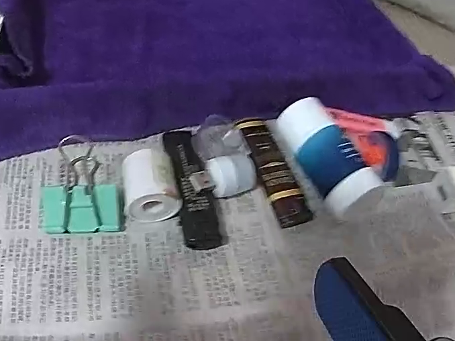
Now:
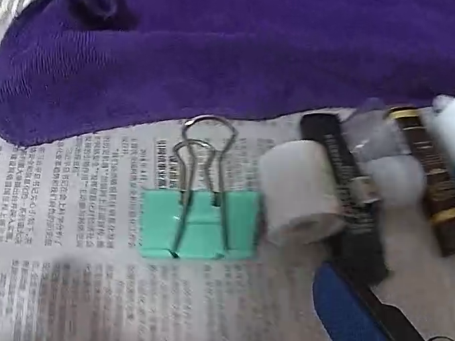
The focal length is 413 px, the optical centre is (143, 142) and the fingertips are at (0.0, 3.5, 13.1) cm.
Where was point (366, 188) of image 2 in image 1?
[200, 178]
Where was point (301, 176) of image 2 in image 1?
[144, 172]
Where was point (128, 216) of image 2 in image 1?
[39, 208]
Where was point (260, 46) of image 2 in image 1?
[127, 91]
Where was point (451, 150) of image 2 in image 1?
[288, 146]
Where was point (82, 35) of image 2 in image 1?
[7, 91]
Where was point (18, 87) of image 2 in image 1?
out of view
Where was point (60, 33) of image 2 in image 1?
out of view
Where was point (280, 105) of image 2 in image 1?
[147, 128]
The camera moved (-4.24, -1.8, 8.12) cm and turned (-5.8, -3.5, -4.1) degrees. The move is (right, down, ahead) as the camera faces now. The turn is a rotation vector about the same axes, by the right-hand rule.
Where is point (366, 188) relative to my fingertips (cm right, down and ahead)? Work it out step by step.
In image 1: (200, 178)
Lens distortion: too large to triangulate
Depth ≈ 14.7 cm
Right of the camera ≈ 8.9 cm
Down from the camera ≈ 1.8 cm
From the fingertips = (right, down, depth) − fingertips = (8.9, 1.8, 14.7) − (0.0, 3.5, 13.1) = (8.9, -1.7, 1.6) cm
Between the fingers? no
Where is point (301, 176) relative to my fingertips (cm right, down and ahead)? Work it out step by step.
In image 1: (144, 172)
Lens distortion: small
With the camera's turn undone = (144, 172) rotated by (5.8, 3.5, 4.1) degrees = (169, 131)
Parallax in x = 169 − 301 = -132 px
Pixels from centre = 169 − 143 = 26 px
Depth = (focal length × move right − pixels from centre × move ahead) / parallax = (413 × (-4.24) − 26 × 8.12) / (-132) = (-1751.12 − 211.12) / (-132) = -1962.24 / (-132) = 14.9 cm
Right of the camera ≈ 6.0 cm
Down from the camera ≈ 1.3 cm
From the fingertips = (right, down, depth) − fingertips = (6.0, 1.3, 14.9) − (0.0, 3.5, 13.1) = (6.0, -2.2, 1.8) cm
Between the fingers? no
